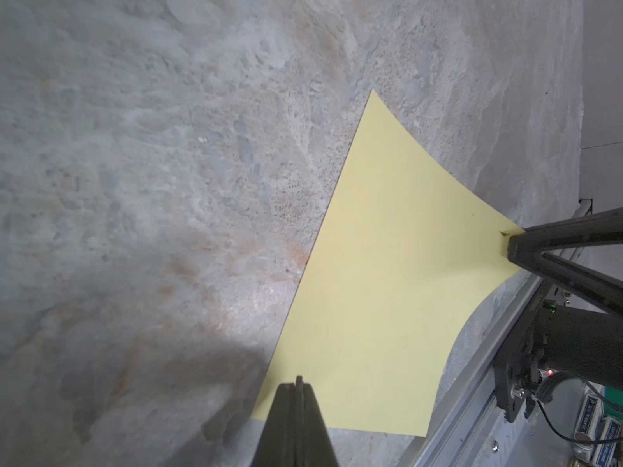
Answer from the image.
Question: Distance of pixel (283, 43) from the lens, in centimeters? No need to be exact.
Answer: 9 cm

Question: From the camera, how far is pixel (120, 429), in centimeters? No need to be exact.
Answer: 7 cm

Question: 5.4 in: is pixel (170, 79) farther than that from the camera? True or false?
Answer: false

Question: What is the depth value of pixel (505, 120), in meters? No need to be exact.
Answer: 0.22 m

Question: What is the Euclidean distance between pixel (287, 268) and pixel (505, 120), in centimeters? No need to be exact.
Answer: 23 cm

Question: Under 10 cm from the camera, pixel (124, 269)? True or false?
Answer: true

